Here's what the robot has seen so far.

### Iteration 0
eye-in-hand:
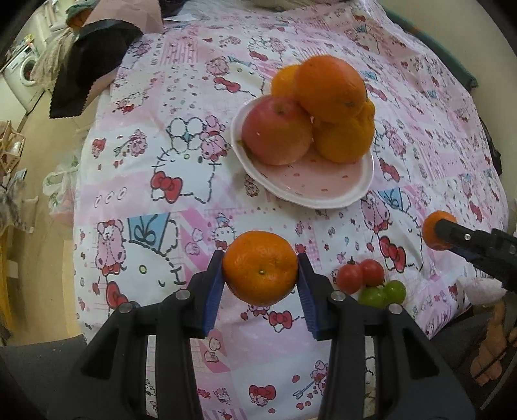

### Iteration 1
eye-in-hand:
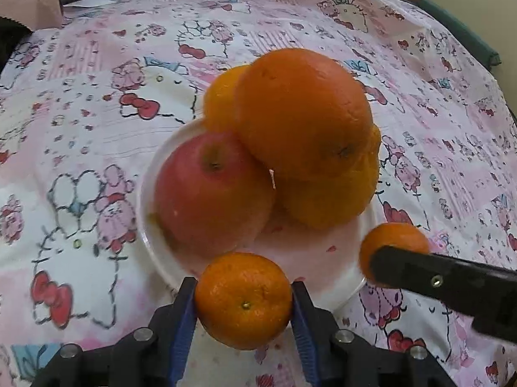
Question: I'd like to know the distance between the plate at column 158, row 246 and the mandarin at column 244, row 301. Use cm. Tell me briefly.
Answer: Somewhere around 8.8 centimeters.

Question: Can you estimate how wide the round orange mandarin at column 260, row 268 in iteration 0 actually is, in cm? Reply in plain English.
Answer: The round orange mandarin at column 260, row 268 in iteration 0: about 4.2 centimeters.

